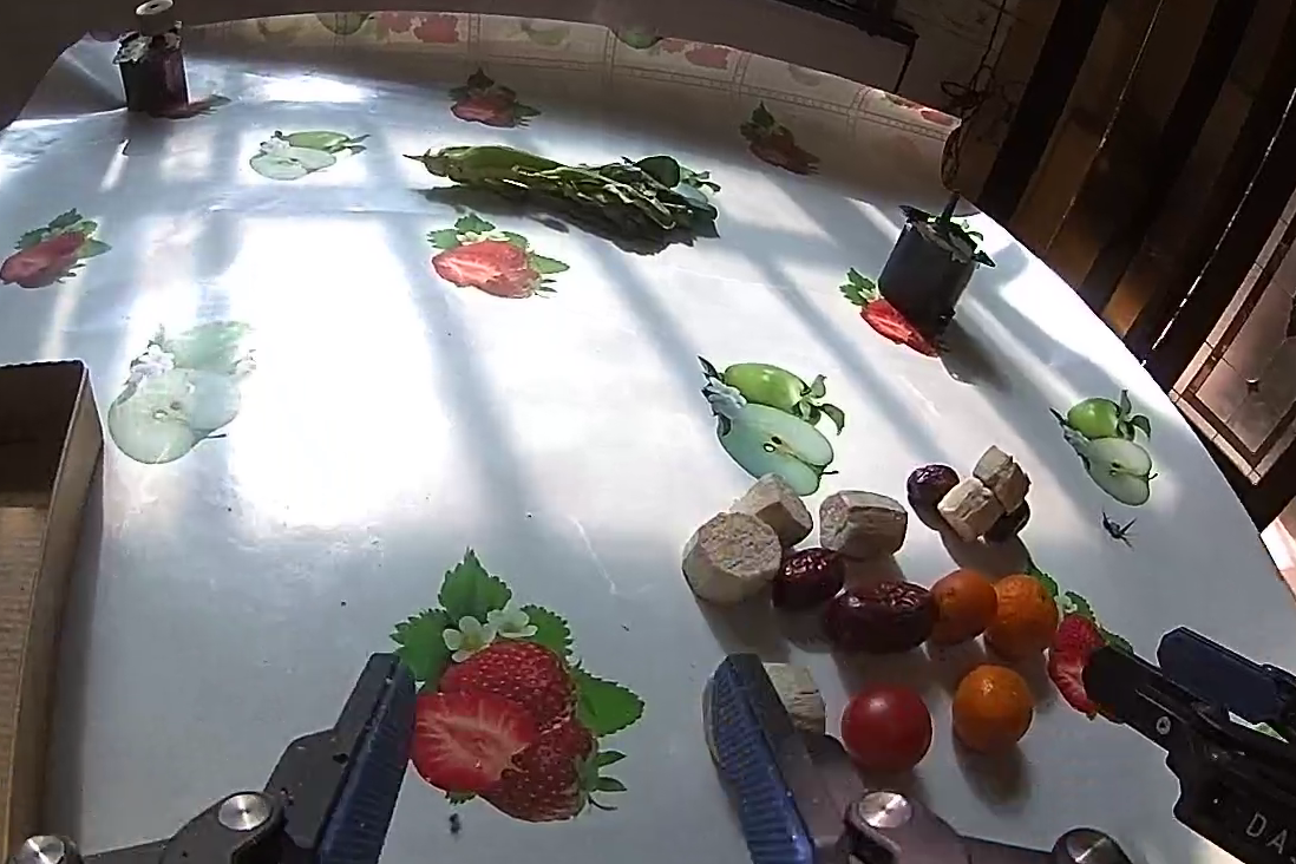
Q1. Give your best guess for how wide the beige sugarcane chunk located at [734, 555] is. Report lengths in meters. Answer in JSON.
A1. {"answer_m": 0.035}

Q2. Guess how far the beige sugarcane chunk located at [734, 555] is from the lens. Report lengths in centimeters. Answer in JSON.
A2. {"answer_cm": 24.5}

